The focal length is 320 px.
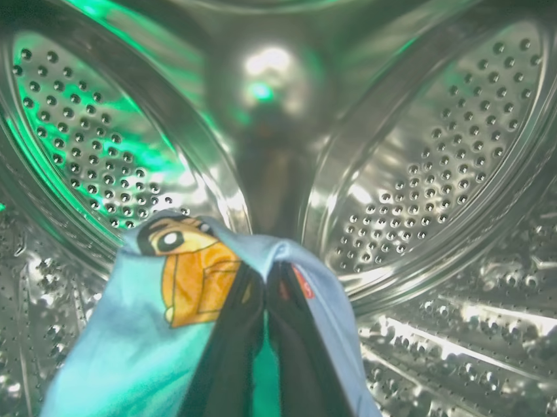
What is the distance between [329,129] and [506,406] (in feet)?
0.804

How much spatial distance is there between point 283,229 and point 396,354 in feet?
0.516

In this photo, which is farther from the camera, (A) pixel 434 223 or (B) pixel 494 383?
(A) pixel 434 223

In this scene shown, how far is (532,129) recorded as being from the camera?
0.262 metres

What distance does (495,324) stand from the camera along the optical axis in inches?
10.16

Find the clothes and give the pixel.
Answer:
(131, 353)

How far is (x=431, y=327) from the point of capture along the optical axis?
29.7 centimetres

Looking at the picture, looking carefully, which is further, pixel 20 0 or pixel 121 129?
pixel 121 129

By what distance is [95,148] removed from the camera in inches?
11.39

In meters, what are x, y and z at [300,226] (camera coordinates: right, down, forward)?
(0.022, 0.018, 0.312)

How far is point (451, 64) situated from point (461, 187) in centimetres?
11.2

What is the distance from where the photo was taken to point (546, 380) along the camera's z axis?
0.212 metres

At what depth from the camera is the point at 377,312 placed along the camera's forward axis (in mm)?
334

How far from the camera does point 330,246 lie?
33.1 cm

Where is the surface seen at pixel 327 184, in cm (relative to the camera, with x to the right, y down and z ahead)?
(4.6, -2.2, 30.2)

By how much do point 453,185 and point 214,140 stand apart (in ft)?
0.741

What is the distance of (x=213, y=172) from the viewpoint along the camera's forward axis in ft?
0.993

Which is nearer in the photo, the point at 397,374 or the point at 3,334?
the point at 3,334
